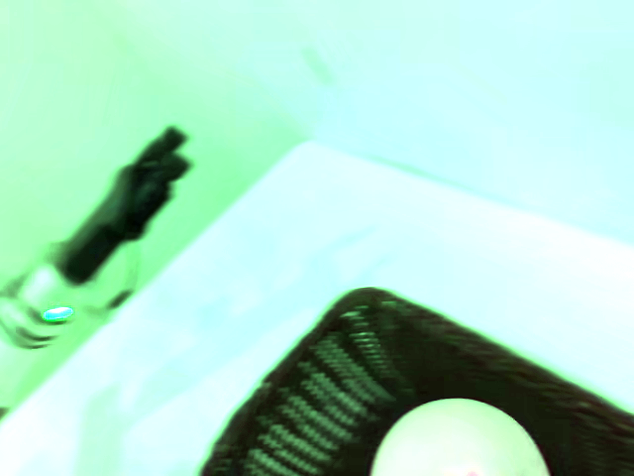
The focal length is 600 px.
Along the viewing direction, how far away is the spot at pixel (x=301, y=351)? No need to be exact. I'd estimate 373 millimeters.
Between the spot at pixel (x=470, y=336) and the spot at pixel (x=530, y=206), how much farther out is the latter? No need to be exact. Around 98 millimeters, I think.
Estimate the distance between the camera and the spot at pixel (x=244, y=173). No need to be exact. Maybe 847 millimeters.
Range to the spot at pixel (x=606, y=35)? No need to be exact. It's 261 millimeters away.
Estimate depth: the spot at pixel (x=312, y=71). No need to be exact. Depth: 485 millimeters.
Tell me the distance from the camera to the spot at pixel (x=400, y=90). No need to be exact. Close to 418 millimeters.
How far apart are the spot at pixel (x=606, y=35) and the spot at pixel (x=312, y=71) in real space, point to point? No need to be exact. 264 millimeters or so.
